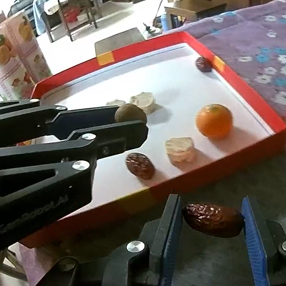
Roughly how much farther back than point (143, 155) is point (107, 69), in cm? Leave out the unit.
15.9
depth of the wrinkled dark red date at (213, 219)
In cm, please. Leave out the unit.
10.4
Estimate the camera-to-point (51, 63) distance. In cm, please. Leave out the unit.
254.6
